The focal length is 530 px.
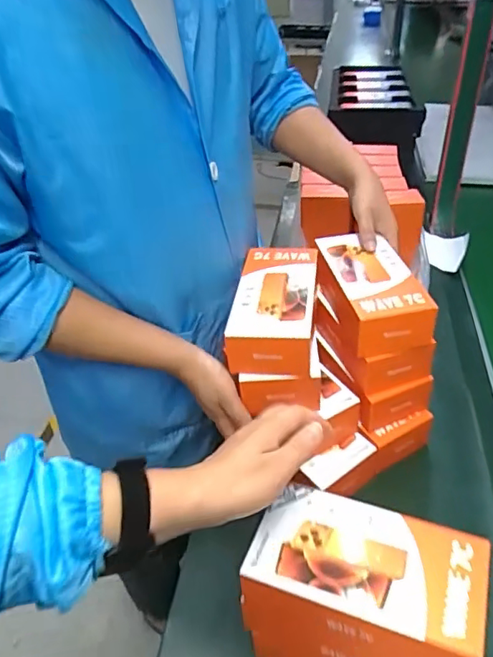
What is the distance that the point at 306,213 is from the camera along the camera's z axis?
957 mm

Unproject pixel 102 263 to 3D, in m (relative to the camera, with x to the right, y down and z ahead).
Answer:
(-0.152, -0.070, 0.573)

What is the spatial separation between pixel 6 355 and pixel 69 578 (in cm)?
28.4

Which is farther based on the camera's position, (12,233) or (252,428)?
(12,233)

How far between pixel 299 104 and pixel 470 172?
2.517 feet

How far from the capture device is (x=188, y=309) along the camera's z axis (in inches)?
25.23

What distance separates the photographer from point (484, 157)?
4.684 feet

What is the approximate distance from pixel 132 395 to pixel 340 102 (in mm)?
978

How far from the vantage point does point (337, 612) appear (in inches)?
15.67

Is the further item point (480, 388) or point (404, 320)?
point (480, 388)

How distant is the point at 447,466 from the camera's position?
73.0 cm

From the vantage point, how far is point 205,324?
2.189 ft

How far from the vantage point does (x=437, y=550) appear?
42.1 centimetres

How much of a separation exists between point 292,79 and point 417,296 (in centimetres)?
38.4

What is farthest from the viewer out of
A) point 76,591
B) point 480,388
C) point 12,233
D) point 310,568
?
point 480,388

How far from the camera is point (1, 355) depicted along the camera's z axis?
557 mm

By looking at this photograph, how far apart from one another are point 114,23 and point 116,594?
1.197m

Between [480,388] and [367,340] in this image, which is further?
[480,388]

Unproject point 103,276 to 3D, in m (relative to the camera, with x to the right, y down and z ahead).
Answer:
(-0.153, -0.057, 0.584)

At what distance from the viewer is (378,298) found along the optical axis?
0.604 meters

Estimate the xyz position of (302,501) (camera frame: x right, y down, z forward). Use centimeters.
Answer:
(5.0, 15.0, 46.6)

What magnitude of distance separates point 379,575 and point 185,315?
1.166 feet

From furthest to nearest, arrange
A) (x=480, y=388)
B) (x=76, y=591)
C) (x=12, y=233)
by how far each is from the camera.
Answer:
(x=480, y=388) → (x=12, y=233) → (x=76, y=591)
